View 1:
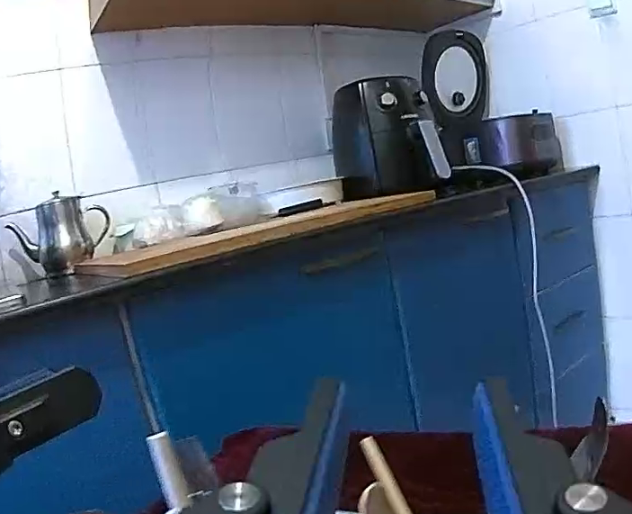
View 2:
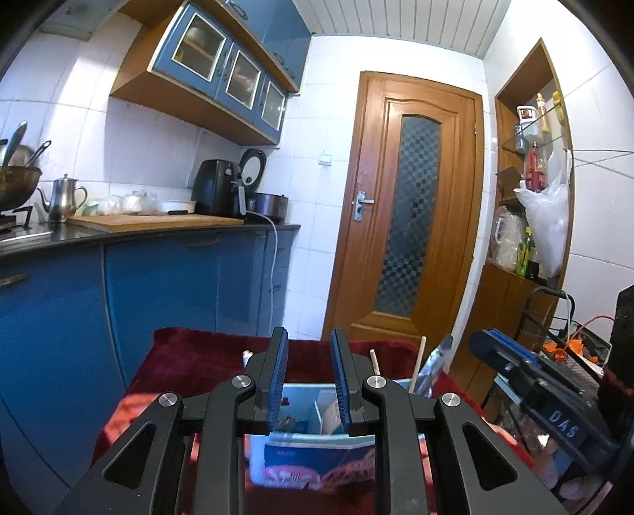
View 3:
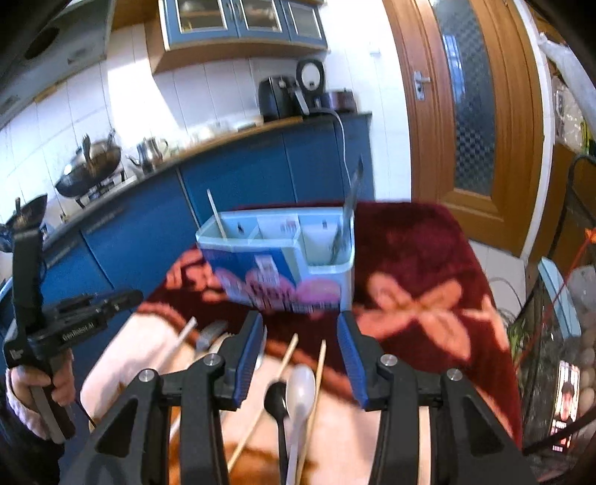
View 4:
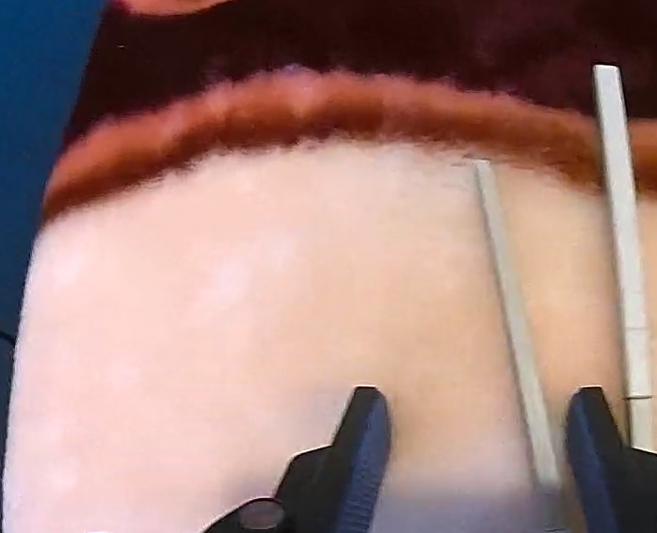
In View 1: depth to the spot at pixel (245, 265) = 0.809m
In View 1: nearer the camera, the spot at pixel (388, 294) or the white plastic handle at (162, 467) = The white plastic handle at (162, 467)
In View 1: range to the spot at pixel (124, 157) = 1.203m
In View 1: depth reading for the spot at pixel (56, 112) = 1.108m
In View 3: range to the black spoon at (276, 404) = 0.183m
